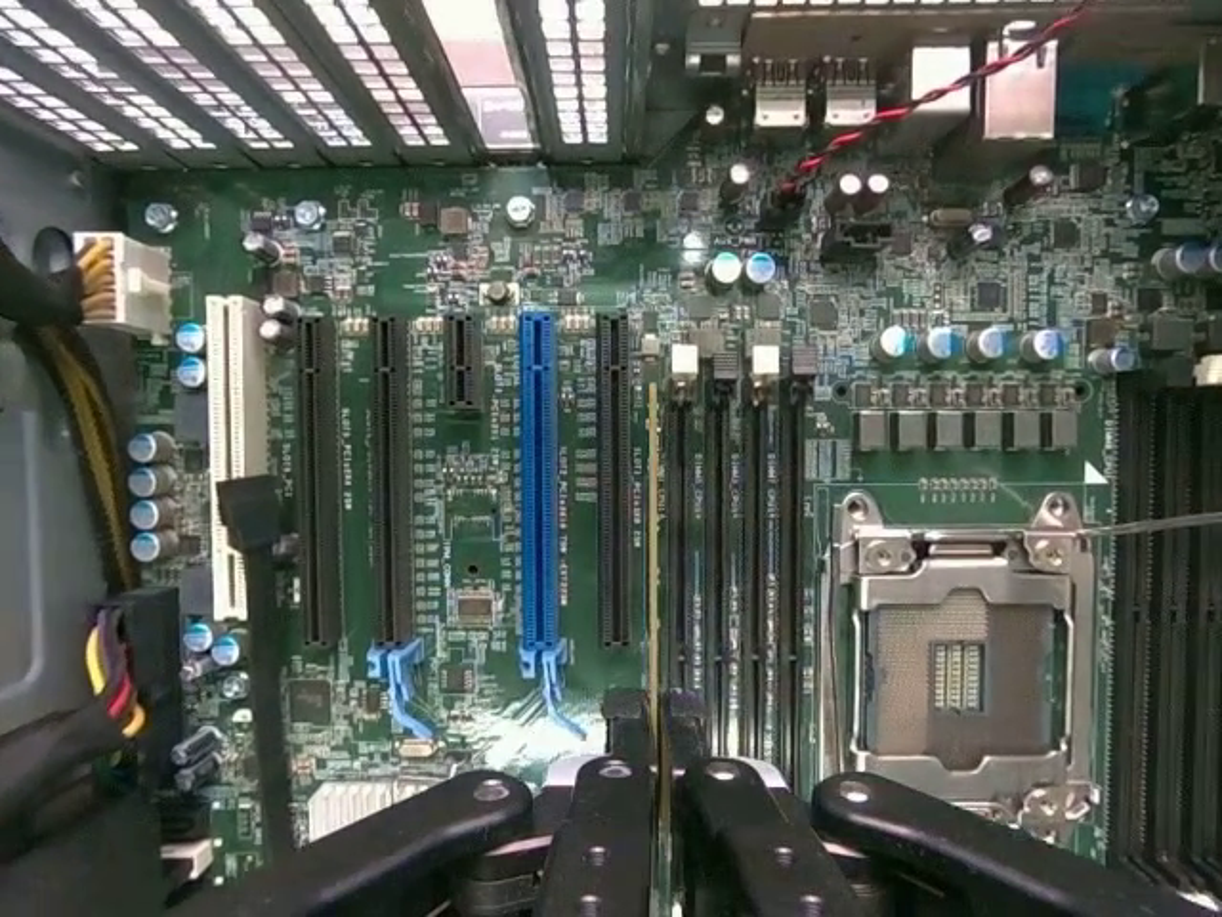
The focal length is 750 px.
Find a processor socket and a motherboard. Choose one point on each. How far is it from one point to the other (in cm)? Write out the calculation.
Processor socket: pixel (974, 619), depth ≈ 20.7 cm
Motherboard: pixel (715, 501), depth ≈ 20.8 cm
Gap across the image ≈ 7.9 cm
Depth gap = 20.8 - 20.7 = 0.1 cm
Distance = √(gap across the image² + depth gap²) = √(7.9² + 0.1²) = 7.9 cm
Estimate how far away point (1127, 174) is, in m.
0.206
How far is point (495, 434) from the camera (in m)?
0.210
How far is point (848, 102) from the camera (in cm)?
19.0
